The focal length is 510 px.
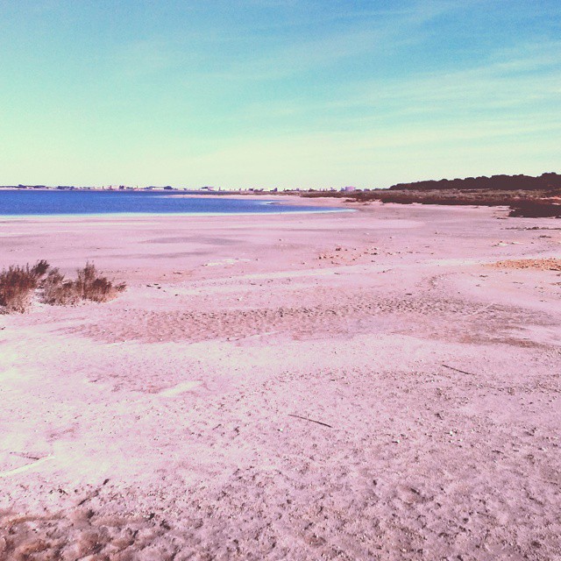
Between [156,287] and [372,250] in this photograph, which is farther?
[372,250]

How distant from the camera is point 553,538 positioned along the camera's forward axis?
3.62 meters

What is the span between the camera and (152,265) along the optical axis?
57.3 ft

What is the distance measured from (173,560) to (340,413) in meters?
2.77

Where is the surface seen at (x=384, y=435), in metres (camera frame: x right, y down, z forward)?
(1.07, 1.59, 5.20)

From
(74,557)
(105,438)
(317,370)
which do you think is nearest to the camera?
(74,557)

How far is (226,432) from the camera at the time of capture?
5238 mm

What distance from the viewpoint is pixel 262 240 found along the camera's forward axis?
2519cm

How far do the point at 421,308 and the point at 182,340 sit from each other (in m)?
5.26

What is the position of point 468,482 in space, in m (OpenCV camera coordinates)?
(1.60, 1.72, 4.32)

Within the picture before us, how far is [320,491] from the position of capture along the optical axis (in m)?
4.18

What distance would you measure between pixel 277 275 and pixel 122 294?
16.0 ft

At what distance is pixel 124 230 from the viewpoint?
30172mm

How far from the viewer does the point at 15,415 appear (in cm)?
553

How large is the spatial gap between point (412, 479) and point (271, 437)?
145cm

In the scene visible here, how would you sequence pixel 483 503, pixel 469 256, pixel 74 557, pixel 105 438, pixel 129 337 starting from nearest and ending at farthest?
pixel 74 557 → pixel 483 503 → pixel 105 438 → pixel 129 337 → pixel 469 256

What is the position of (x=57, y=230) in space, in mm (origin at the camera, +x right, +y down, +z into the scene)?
(-12773, -2836, 29016)

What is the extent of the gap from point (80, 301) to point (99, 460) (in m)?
7.24

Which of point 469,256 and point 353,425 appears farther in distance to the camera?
point 469,256

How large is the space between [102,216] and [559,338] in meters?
40.6

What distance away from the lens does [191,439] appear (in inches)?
199

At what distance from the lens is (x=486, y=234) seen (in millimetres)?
28141

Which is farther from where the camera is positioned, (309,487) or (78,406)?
(78,406)
